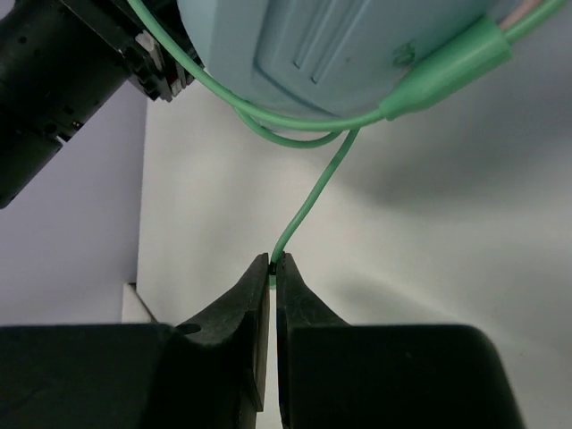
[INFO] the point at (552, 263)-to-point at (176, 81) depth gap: 7.9 cm.
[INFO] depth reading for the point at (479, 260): 15.8 cm.
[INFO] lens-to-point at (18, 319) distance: 63.6 cm.
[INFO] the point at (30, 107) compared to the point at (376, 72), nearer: The point at (376, 72).
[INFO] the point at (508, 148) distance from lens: 14.8 cm.
